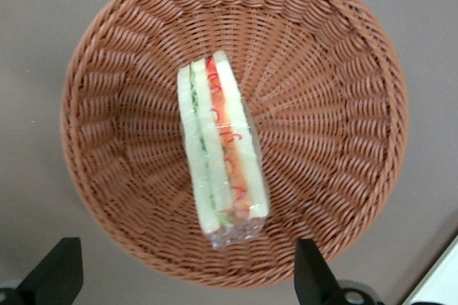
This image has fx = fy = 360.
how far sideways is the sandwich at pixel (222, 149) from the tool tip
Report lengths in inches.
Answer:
That's 0.6 inches right.
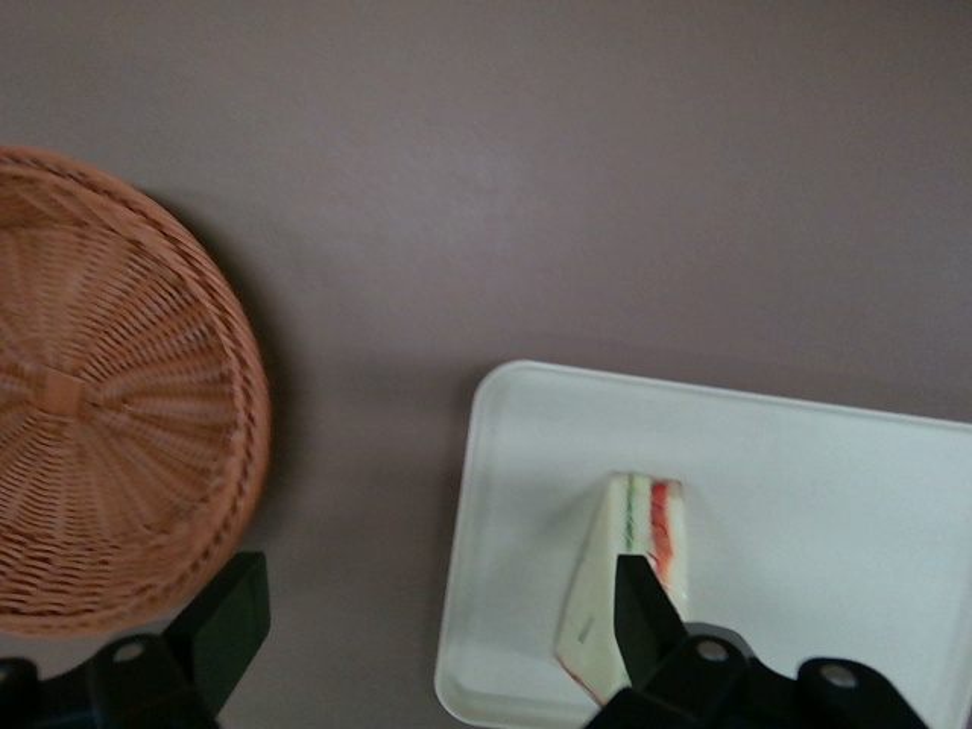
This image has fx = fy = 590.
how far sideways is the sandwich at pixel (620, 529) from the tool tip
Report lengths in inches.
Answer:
That's 4.0 inches right.
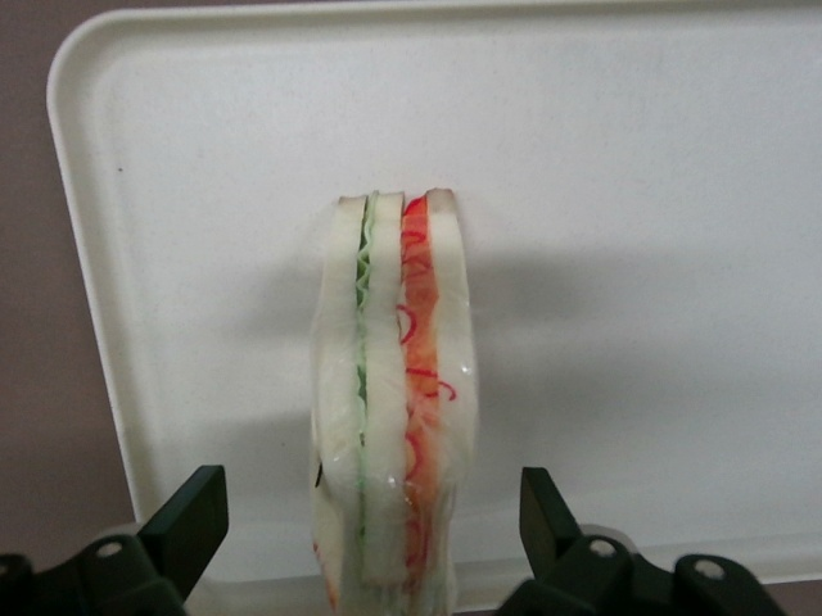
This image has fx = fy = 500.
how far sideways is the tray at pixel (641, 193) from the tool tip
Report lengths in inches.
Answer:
That's 4.2 inches right.
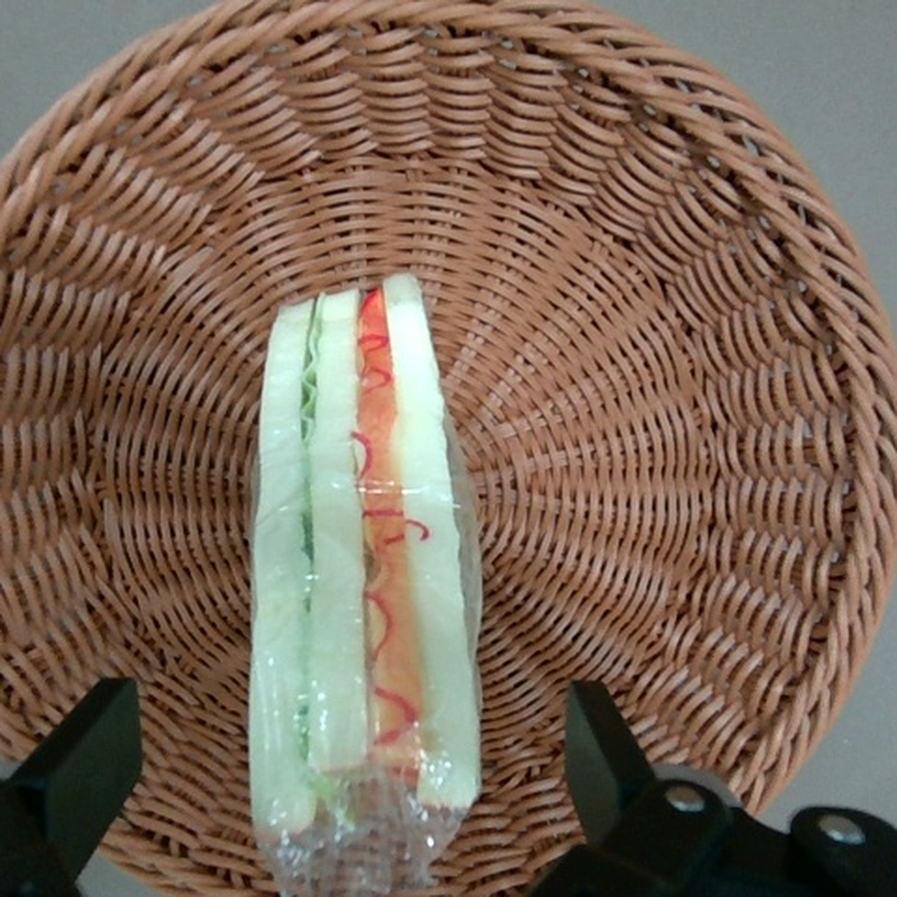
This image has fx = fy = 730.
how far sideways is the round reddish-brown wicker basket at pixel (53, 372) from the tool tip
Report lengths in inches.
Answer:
That's 4.1 inches left.
